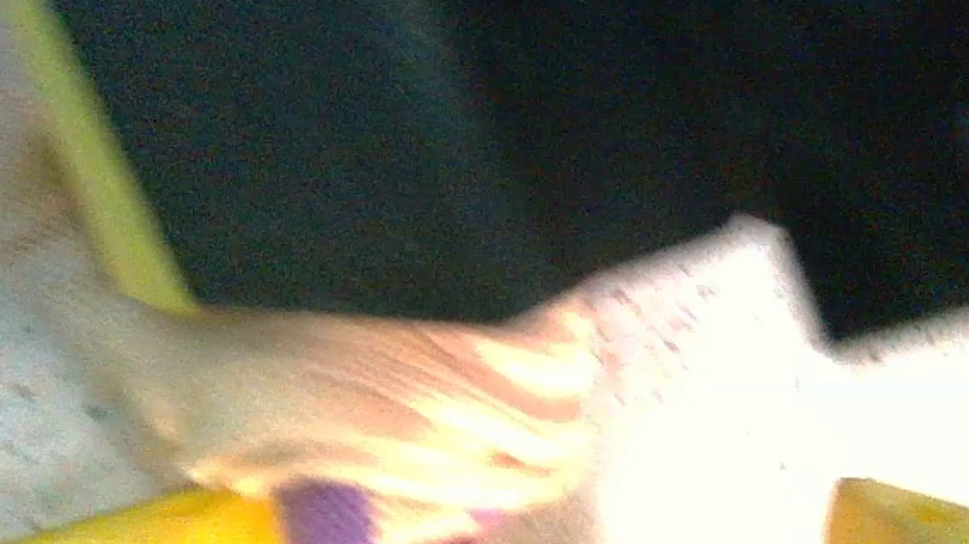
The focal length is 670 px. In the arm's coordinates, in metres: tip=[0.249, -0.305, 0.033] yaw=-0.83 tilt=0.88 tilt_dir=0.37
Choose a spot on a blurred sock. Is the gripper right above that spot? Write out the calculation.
Blurred sock: at (393, 408)
Where the gripper would land: (502, 510)
Offset right in the image ~ -0.027 m
Offset up in the image ~ 0.011 m
Image right, in the arm's axes = (cos(yaw), sin(yaw)) = (cos(-0.83), sin(-0.83)) = (0.675, -0.738)
Image up, in the arm's axes = (-sin(yaw), cos(yaw)) = (0.738, 0.675)
Move = offset right * image right + offset up * image up = -0.027 * (0.675, -0.738) + 0.011 * (0.738, 0.675) = (-0.010, 0.027) m
Target = tip + move = (0.249, -0.305) + (-0.010, 0.027) = (0.239, -0.278) m
Length of the move = sqrt((-0.010)**2 + 0.027**2) = 0.029 m
Lined up (within 0.02 m)? 0.029 >= 0.02, so no
